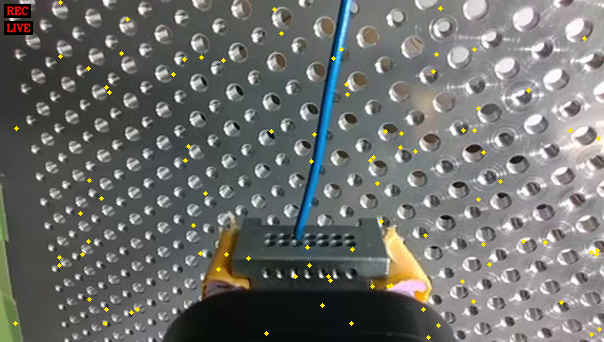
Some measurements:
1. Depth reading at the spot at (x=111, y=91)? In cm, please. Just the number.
23.9
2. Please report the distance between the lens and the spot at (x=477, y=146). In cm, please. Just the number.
20.2
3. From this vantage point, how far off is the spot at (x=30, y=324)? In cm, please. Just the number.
36.9
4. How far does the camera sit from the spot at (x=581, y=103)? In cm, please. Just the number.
18.1
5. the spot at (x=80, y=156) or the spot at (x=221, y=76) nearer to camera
spot at (x=221, y=76)
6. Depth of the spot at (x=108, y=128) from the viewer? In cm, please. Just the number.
25.2
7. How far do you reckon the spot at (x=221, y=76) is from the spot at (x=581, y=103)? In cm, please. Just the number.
16.4
